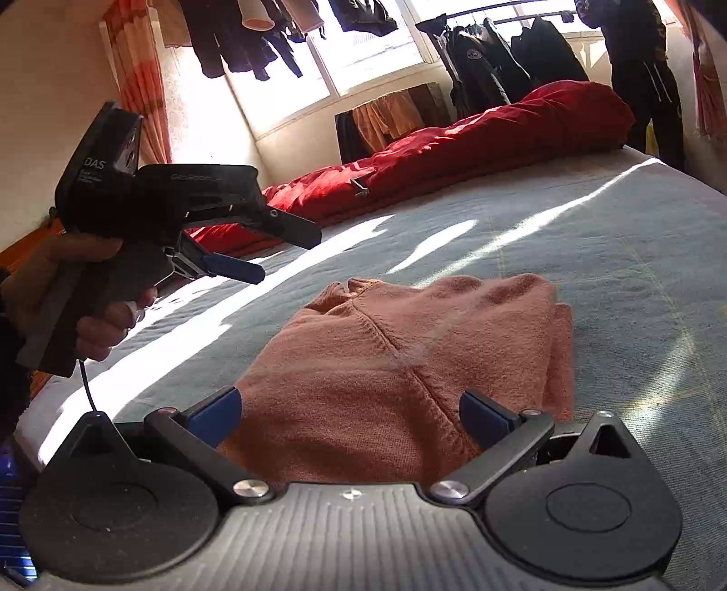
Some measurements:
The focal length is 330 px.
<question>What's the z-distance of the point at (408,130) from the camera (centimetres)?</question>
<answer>165.1 centimetres.</answer>
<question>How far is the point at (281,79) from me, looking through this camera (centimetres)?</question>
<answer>219.2 centimetres.</answer>
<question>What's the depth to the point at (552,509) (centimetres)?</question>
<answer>4.5 centimetres.</answer>
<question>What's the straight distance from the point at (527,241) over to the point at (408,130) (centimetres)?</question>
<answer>156.6 centimetres.</answer>
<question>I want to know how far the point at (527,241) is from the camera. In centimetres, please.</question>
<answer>37.5 centimetres.</answer>
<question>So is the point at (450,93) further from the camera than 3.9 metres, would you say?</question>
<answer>No.</answer>
